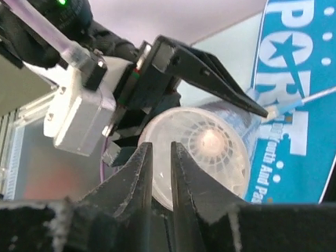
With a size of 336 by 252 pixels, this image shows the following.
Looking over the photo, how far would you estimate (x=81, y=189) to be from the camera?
27.15 inches

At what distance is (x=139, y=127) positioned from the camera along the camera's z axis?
0.28m

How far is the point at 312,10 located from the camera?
63.2 centimetres

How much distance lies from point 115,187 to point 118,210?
0.02 metres

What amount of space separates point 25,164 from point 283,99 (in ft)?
2.19

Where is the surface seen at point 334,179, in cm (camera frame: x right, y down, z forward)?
(25.1, 8.1, 46.7)

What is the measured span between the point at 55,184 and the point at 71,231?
0.75 meters

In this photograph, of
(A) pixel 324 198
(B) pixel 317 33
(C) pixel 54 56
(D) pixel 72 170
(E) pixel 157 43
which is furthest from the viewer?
(D) pixel 72 170

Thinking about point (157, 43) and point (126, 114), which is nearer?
point (157, 43)

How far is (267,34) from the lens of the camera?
652 mm

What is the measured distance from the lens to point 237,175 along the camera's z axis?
0.18 meters

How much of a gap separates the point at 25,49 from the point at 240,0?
0.63 meters

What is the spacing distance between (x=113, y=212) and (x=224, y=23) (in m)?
0.80

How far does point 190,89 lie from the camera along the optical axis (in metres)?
0.69

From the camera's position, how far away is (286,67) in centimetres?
59.9

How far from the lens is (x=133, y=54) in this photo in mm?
245

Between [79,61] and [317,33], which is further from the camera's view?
[317,33]

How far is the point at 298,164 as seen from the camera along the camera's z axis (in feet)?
1.64

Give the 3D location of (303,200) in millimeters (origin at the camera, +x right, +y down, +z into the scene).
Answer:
(206, 113, 470)

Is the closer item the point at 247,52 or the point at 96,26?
the point at 96,26

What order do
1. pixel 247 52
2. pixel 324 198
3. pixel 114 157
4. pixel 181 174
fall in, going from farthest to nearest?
pixel 247 52
pixel 324 198
pixel 114 157
pixel 181 174

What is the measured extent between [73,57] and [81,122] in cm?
3.7

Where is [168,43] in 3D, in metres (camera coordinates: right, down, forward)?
(0.001, -0.057, 0.211)
